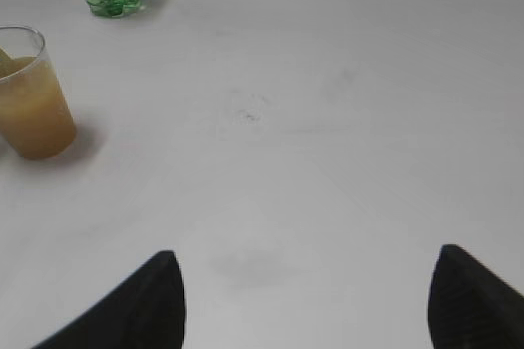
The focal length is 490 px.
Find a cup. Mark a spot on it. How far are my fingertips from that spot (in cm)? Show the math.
Where the fingertips would meet: pixel (309, 289), depth ≈ 12.1 cm
Cup: pixel (31, 94), depth ≈ 38.4 cm
Ahead = object depth - fingertip depth = 38.4 - 12.1 = 26.3 cm
Right of the fingertips ≈ -21.8 cm
Down from the fingertips ≈ -9.7 cm
Straight-line distance = √(ahead² + right² + down²) = √(26.3² + (-21.8)² + (-9.7)²) = 35.5 cm
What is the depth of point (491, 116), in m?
0.457
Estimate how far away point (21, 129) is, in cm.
39.9
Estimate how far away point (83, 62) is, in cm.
51.9
